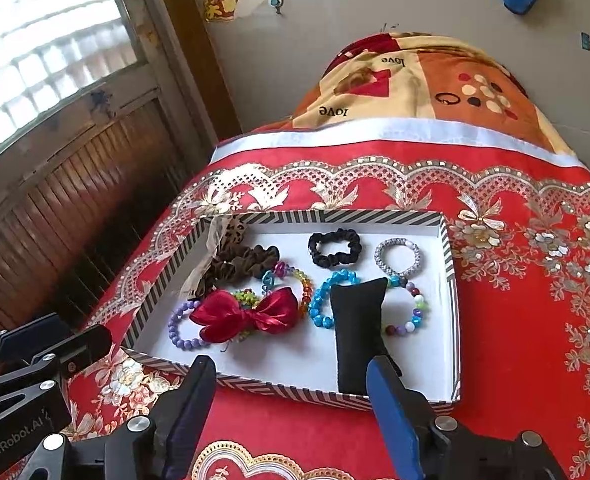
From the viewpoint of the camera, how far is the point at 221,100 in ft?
2.747

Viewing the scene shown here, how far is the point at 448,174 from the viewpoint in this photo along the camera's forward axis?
0.412m

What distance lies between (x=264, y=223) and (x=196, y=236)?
0.100m

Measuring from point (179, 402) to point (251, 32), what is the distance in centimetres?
88.6

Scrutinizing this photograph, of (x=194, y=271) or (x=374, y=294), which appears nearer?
(x=374, y=294)

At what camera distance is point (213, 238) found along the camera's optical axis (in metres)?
0.387

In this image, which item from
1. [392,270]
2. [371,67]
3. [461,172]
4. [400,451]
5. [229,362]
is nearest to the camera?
[400,451]

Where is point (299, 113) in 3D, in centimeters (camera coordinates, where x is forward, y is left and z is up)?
(61.7, -1.0, 26.8)

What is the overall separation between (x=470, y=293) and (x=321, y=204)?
0.247m

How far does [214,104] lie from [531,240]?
828 mm

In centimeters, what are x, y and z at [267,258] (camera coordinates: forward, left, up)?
(36.1, 3.2, -2.1)

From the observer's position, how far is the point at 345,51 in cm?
65.2

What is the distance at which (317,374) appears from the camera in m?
0.256

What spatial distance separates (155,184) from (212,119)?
272 millimetres

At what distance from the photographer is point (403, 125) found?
46.3 cm

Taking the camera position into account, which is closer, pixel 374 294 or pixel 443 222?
pixel 374 294

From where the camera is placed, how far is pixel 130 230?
2.041ft

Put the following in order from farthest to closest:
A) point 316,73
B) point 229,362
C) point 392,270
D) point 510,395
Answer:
point 316,73
point 392,270
point 229,362
point 510,395

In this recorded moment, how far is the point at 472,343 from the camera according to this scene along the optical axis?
0.242m

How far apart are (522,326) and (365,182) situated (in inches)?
11.44

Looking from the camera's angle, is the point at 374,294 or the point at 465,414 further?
the point at 374,294

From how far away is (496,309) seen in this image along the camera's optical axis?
26.1 centimetres

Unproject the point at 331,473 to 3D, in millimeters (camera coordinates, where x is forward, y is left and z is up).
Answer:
(185, -30, -175)
